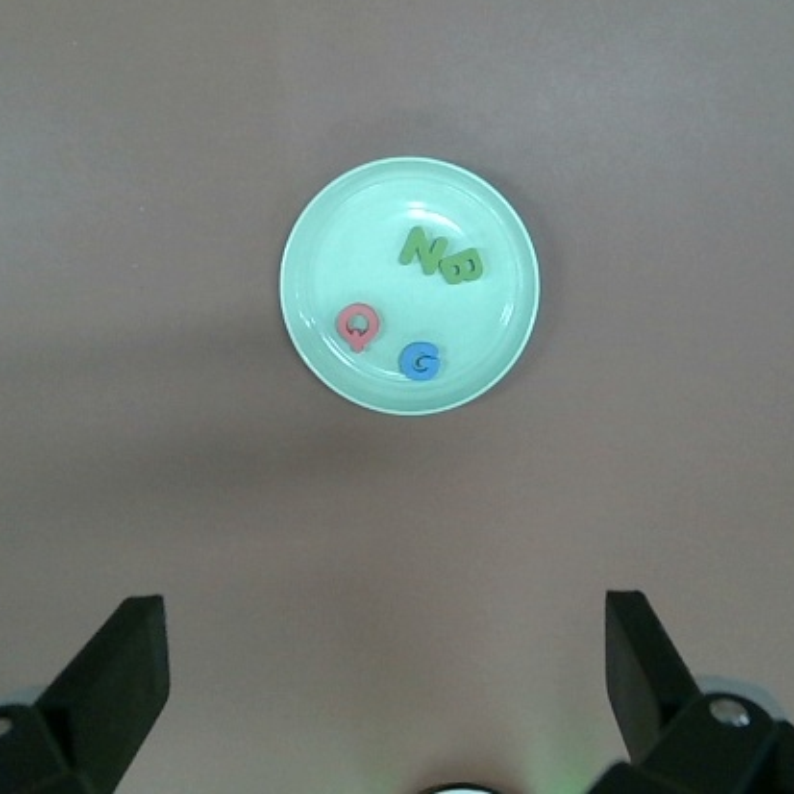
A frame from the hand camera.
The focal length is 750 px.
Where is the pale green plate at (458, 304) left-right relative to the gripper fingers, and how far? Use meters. From here, 0.033 m to the right.
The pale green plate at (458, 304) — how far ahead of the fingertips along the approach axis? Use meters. I'd say 0.433 m.
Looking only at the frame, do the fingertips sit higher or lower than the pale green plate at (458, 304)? The fingertips are lower in the frame.
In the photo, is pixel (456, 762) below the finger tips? Yes.
